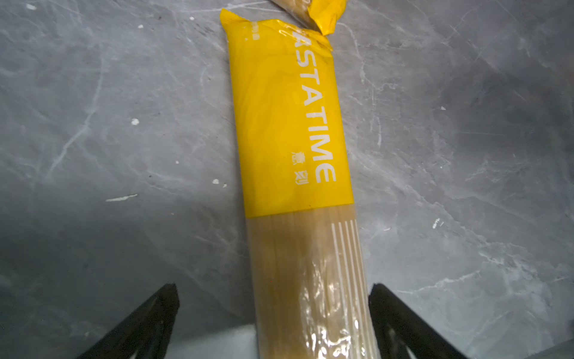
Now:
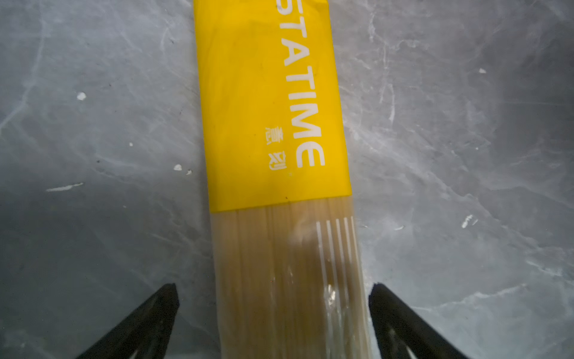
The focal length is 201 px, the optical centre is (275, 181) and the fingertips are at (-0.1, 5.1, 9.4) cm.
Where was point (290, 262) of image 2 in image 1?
[313, 255]
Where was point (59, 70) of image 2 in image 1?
[116, 100]
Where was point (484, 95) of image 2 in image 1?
[445, 126]
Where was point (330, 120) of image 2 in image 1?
[338, 147]
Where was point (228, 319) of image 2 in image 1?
[265, 302]
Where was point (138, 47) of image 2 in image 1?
[181, 83]
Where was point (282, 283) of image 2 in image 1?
[307, 272]
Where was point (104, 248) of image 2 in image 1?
[156, 249]
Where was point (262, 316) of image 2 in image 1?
[293, 302]
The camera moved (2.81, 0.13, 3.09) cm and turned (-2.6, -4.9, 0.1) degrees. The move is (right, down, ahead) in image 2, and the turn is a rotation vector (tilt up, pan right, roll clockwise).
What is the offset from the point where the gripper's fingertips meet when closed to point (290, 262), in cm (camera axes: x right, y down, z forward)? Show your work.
Same point in image 1: (313, 255)
Lens distortion: small
With the camera's turn undone = (313, 255) rotated by (2.6, 4.9, -0.1) degrees = (331, 246)
Parallax in x = 331 - 290 = 41 px
Pixels from centre = 331 - 275 = 56 px
Depth = (focal length * move right - pixels from centre * move ahead) / parallax = (201 * 2.81 - 56 * 3.09) / 41 = (564.81 - 173.04) / 41 = 391.77 / 41 = 9.6 cm
Right of the camera: about 0.7 cm
Down from the camera: about 3.6 cm
Offset = (right, down, depth) - fingertips = (0.7, 3.6, 9.6) - (-0.1, 5.1, 9.4) = (0.8, -1.5, 0.2) cm
Between the fingers? maybe
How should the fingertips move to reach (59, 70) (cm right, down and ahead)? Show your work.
Same point in image 1: (116, 100)
Lens distortion: small
With the camera's turn undone = (116, 100) rotated by (2.6, 4.9, -0.1) degrees = (139, 95)
Parallax in x = 139 - 59 = 80 px
Pixels from centre = 139 - 275 = -136 px
Depth = (focal length * move right - pixels from centre * move ahead) / parallax = (201 * 2.81 - (-136) * 3.09) / 80 = (564.81 - (-420.24)) / 80 = 985.05 / 80 = 12.3 cm
Right of the camera: about -13.2 cm
Down from the camera: about -6.4 cm
Offset = (right, down, depth) - fingertips = (-13.2, -6.4, 12.3) - (-0.1, 5.1, 9.4) = (-13.1, -11.5, 2.9) cm
Between the fingers? no
